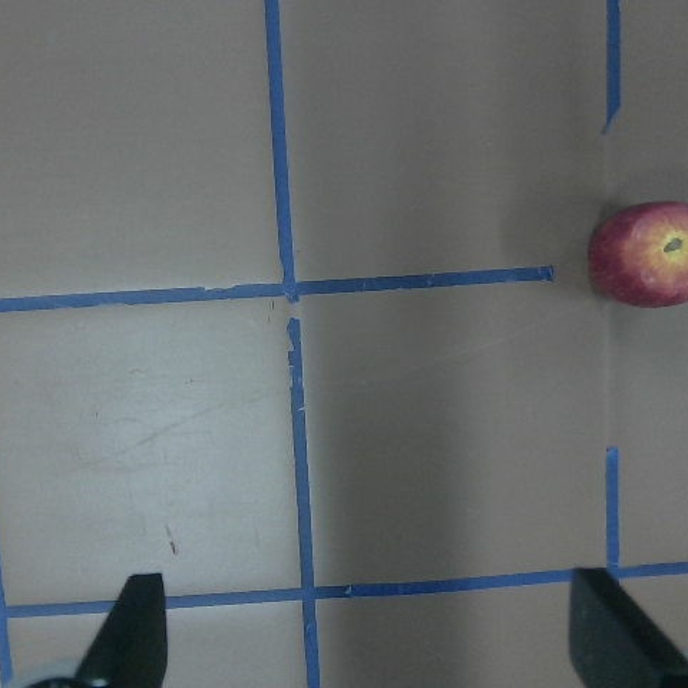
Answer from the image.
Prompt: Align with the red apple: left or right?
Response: right

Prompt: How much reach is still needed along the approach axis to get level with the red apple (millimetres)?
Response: 283 millimeters

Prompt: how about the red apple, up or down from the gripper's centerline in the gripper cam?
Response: up

